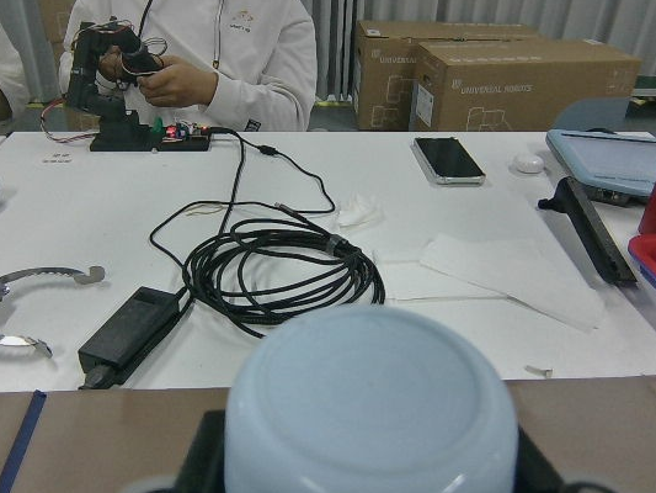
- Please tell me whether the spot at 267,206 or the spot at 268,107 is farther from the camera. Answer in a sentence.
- Of the spot at 267,206 and the spot at 268,107, the one sitting further away is the spot at 268,107.
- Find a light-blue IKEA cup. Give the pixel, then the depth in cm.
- 371,417, 10.8 centimetres
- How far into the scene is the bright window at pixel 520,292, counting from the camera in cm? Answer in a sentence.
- No bright window in view, so I can't say.
